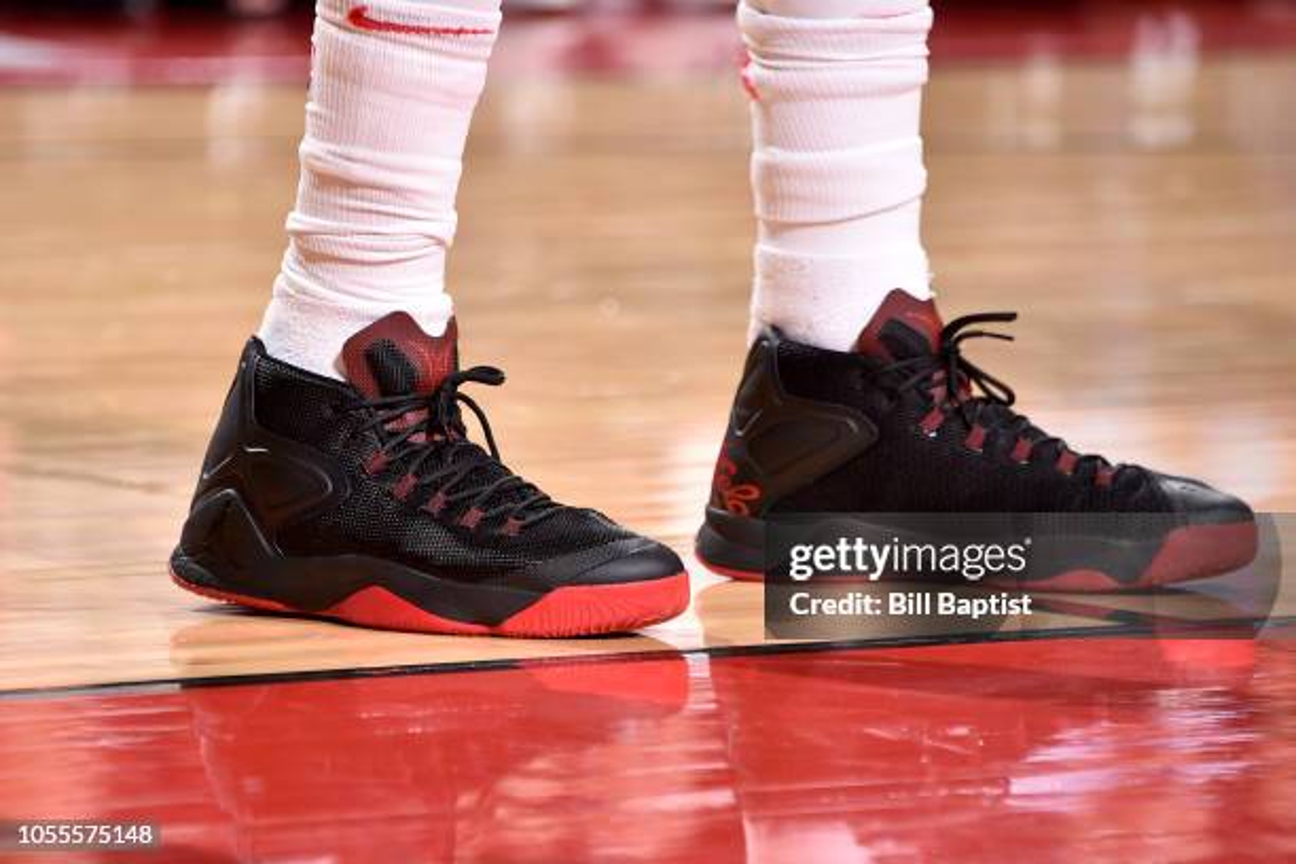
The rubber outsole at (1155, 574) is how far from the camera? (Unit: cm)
Around 233.8 cm.

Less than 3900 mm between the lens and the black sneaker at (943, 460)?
Yes.

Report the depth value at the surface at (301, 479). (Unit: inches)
90.0 in.

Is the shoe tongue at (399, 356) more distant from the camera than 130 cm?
Yes.

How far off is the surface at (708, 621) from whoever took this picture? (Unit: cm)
Depth: 227.5 cm.

